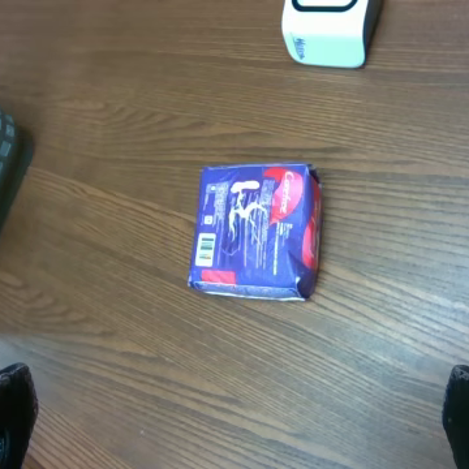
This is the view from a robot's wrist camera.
Q1. On which side, left or right, of the fingers is the white barcode seen at [205, 254]?
A1. left

Q2. Is the purple pack leftward or rightward of the gripper?
A2. right

Q3. How far does the hand have to reach forward to get level with the white barcode seen at [205, 254]?
A3. 0.304 meters

Q4. How far forward, along the gripper's axis, is the purple pack from the tips of the jaws?
A4. 0.309 meters

